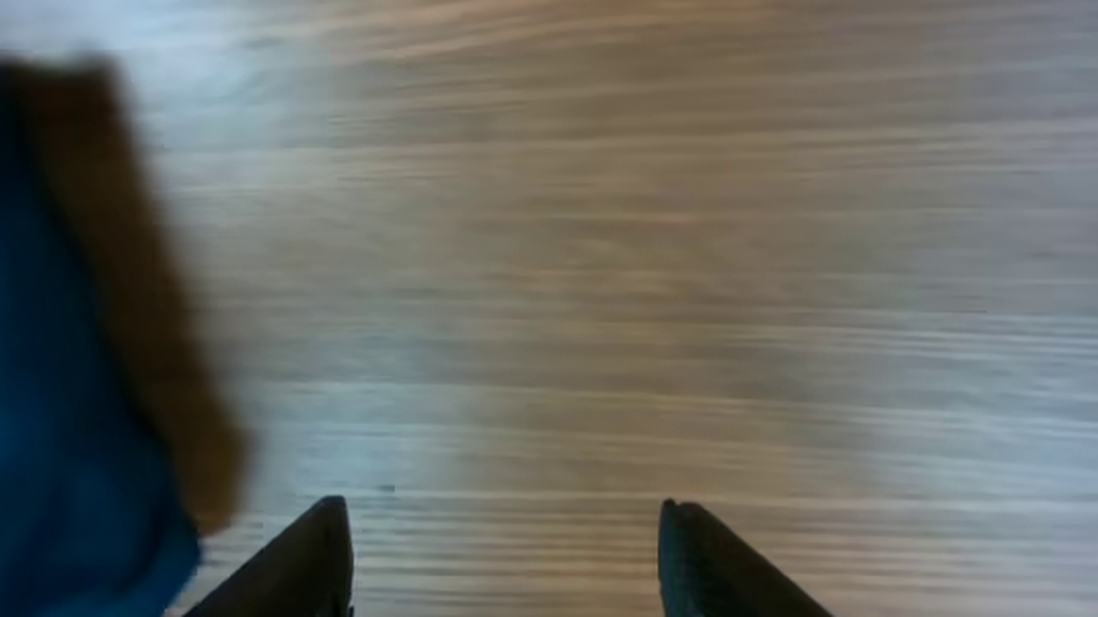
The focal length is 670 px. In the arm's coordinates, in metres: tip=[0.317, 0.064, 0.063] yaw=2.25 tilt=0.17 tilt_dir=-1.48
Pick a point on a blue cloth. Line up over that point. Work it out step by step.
Blue cloth: pixel (35, 541)
Where the gripper would land: (564, 322)
Offset right in the image: about -0.124 m
Offset up in the image: about -0.048 m
Image right, in the arm's axes = (cos(yaw), sin(yaw)) = (cos(2.25), sin(2.25)) = (-0.628, 0.778)
Image up, in the arm's axes = (-sin(yaw), cos(yaw)) = (-0.778, -0.628)
Move = offset right * image right + offset up * image up = -0.124 * (-0.628, 0.778) + (-0.048) * (-0.778, -0.628) = (0.115, -0.066) m
Target = tip + move = (0.317, 0.064) + (0.115, -0.066) = (0.432, -0.002) m
Distance to move = sqrt(0.115^2 + (-0.066)^2) = 0.133 m
Lined up before the move (within 0.02 m)? 0.133 >= 0.02, so no
